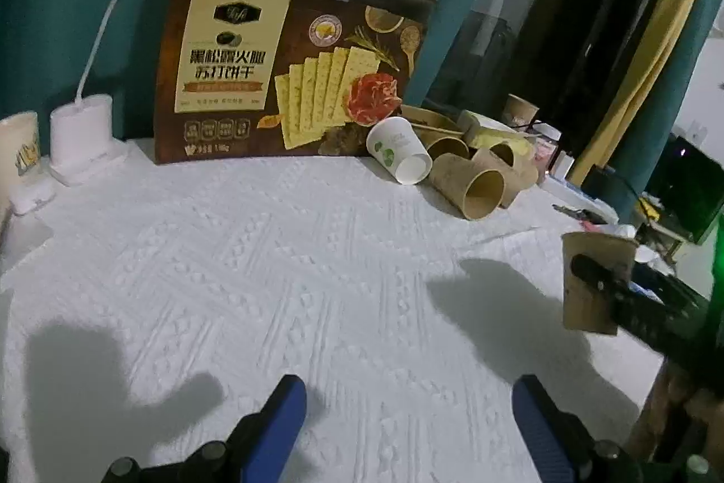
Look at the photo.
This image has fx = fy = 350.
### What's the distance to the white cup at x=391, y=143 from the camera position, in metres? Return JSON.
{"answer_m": 0.431}

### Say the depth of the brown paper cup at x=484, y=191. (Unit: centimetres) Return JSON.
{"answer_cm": 44.5}

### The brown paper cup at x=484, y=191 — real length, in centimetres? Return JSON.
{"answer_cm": 10.1}

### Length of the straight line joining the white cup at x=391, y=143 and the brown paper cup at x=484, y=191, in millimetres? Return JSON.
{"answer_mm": 141}

